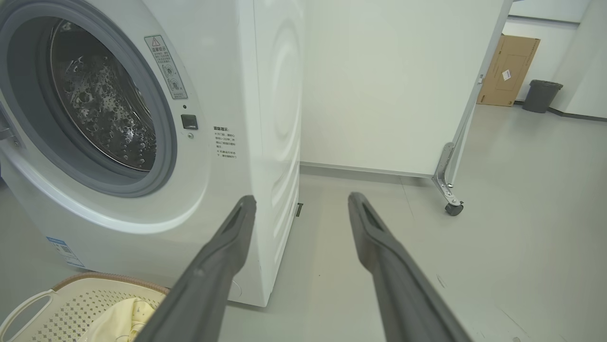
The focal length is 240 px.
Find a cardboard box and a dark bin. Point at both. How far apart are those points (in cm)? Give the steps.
Cardboard box: pixel (508, 71), depth ≈ 228.0 cm
Dark bin: pixel (541, 95), depth ≈ 229.0 cm
Offset in the image plane ≈ 43.5 cm
Depth offset = 229.0 - 228.0 = 1.0 cm
Distance = sqrt(offset in the image plane^2 + depth offset^2) = sqrt(43.5^2 + 1.0^2) = 43.5 cm
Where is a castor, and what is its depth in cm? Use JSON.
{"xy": [453, 209], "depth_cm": 85.6}
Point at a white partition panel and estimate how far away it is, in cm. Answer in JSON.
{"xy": [389, 86], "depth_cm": 83.3}
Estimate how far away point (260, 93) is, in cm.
32.7
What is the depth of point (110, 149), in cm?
46.9
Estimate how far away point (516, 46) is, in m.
2.172
